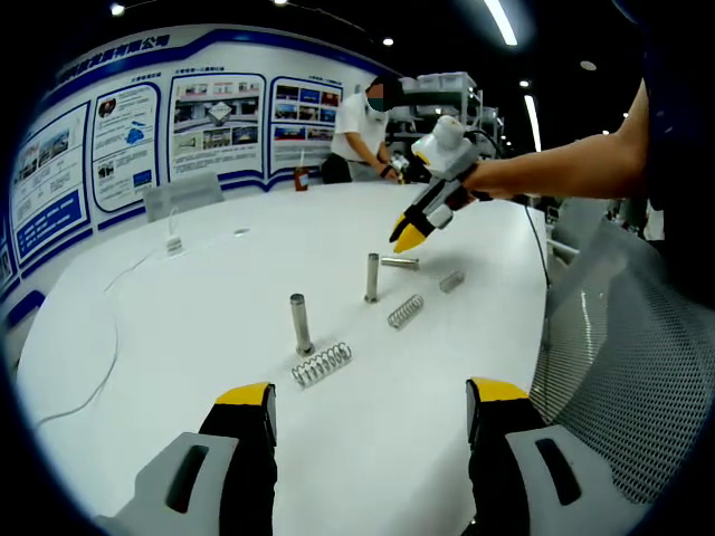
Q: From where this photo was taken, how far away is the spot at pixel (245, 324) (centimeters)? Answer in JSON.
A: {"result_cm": 22.8}
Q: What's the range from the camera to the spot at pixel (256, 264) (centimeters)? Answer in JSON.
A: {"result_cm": 35.4}
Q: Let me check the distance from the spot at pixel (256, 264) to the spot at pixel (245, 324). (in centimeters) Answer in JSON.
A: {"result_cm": 15.1}
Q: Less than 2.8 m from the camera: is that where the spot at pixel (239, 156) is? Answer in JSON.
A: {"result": true}
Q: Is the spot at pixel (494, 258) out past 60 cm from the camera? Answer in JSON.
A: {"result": false}
